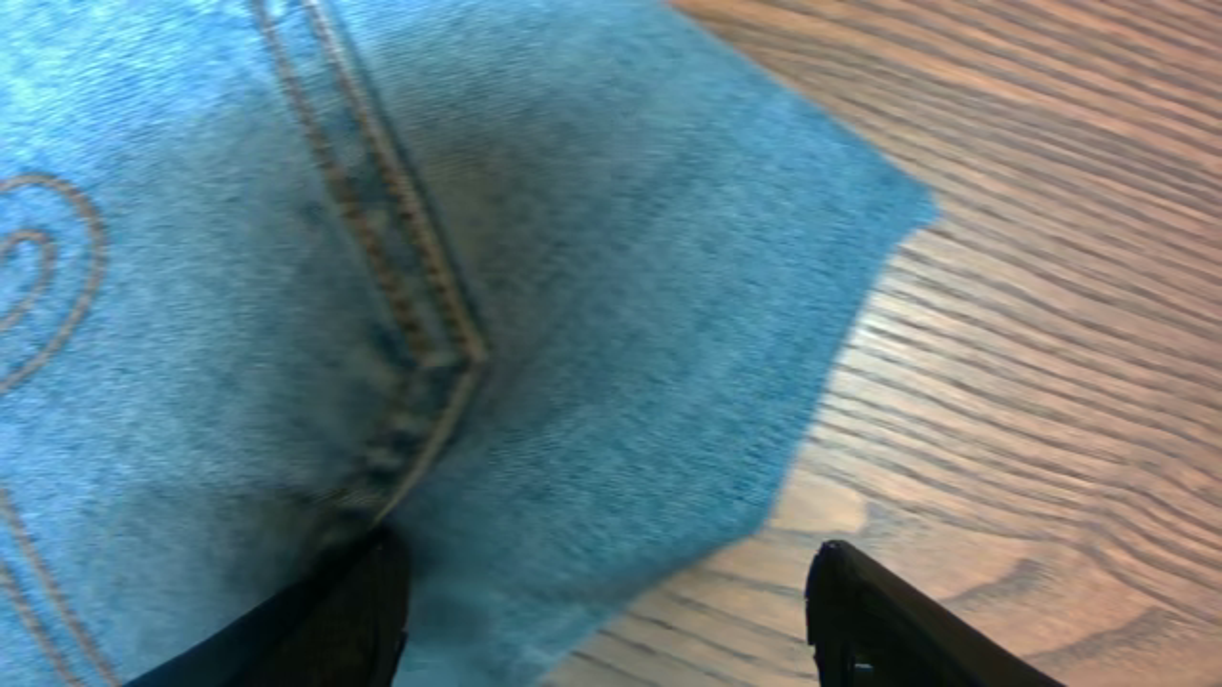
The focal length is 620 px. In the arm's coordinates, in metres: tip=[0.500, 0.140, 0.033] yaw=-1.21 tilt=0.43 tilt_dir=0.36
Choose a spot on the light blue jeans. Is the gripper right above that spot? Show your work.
Light blue jeans: pixel (443, 249)
Going straight down, the gripper lands at: (607, 500)
Offset right in the image ~ -0.034 m
Offset up in the image ~ 0.052 m
Image right, in the arm's axes = (cos(yaw), sin(yaw)) = (cos(-1.21), sin(-1.21)) = (0.353, -0.936)
Image up, in the arm's axes = (-sin(yaw), cos(yaw)) = (0.936, 0.353)
Move = offset right * image right + offset up * image up = -0.034 * (0.353, -0.936) + 0.052 * (0.936, 0.353) = (0.037, 0.050) m
New position = tip + move = (0.500, 0.140) + (0.037, 0.050) = (0.537, 0.190) m
Distance to move = sqrt(0.037**2 + 0.050**2) = 0.062 m
Lined up (within 0.02 m)? 0.062 >= 0.02, so no
